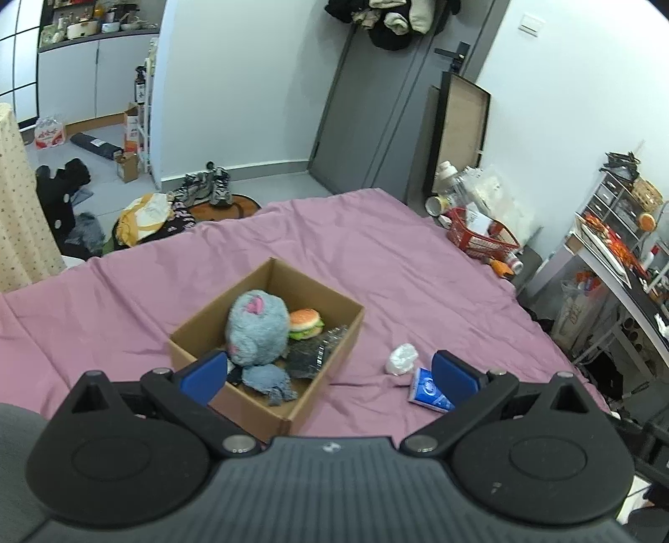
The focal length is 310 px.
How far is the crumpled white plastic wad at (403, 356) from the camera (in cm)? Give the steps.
Real size ≈ 4.9 cm
Edges: (394, 375), (410, 343)
Size in the image = √((410 - 394)² + (375 - 343)²) = 36 px
Distance from the camera = focal length × real size / size in the image = 310 × 4.9 / 36 = 42.2 cm
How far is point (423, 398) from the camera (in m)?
0.384
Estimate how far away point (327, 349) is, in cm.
36.5
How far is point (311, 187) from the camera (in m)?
1.712
